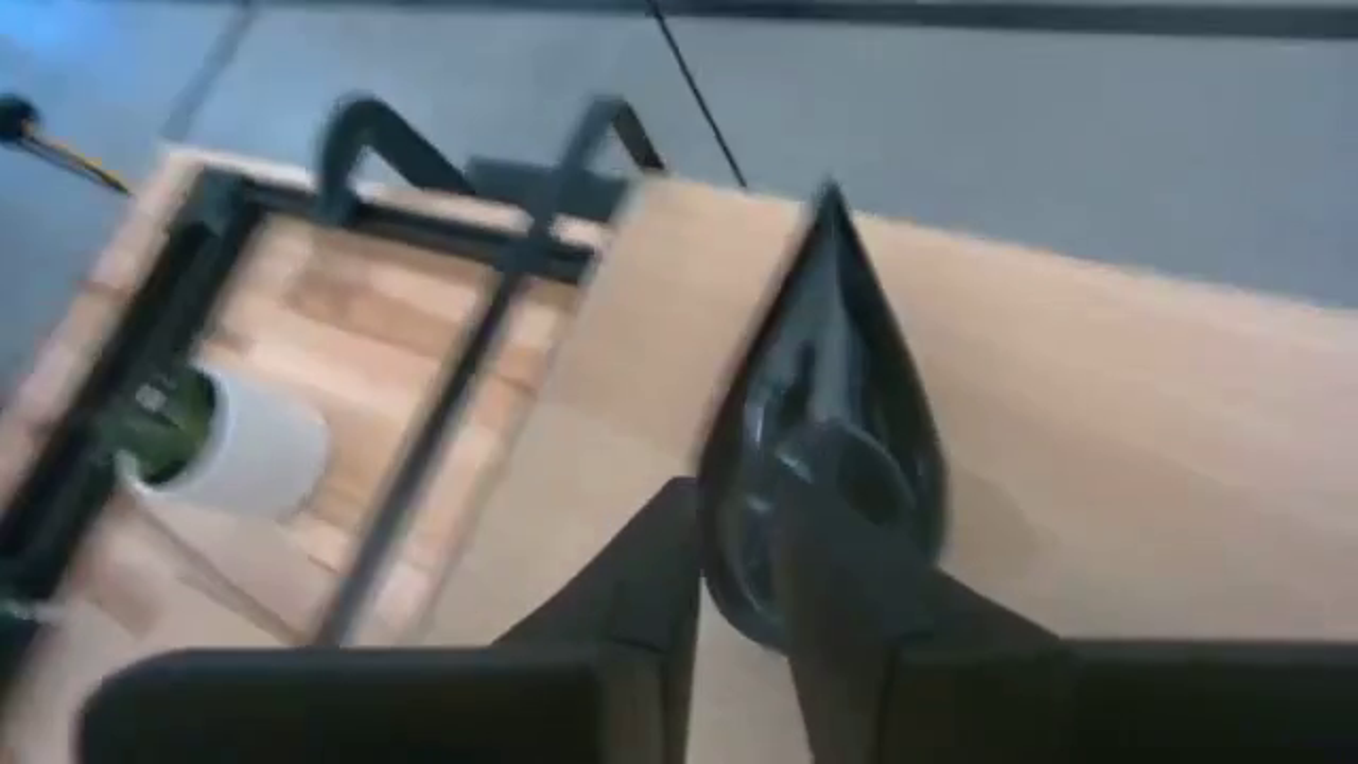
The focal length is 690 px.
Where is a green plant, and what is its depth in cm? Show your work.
Location: (158, 425)
Endpoints: (129, 458), (207, 380)
Size in the image = sqrt((207 - 129)**2 + (458 - 380)**2) = 110 px
True size ~ 5.6 cm
Depth = focal length * true size / size in the image = 690 * 5.6 / 110 = 35.1 cm
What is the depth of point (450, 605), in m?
0.20
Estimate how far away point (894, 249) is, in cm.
18.6
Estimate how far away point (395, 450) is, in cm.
41.0
